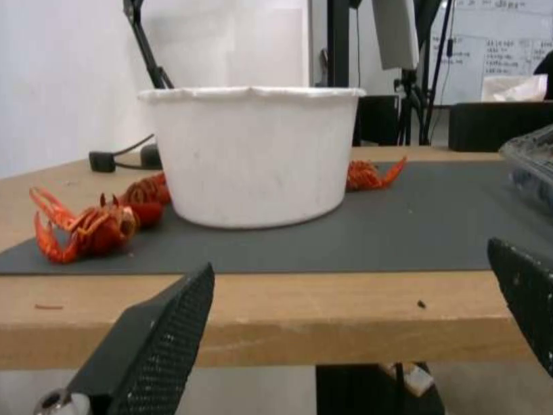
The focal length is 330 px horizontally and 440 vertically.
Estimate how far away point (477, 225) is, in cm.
29.4
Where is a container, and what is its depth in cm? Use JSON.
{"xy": [254, 157], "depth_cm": 26.8}
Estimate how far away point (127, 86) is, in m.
0.767
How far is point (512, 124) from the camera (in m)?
0.678
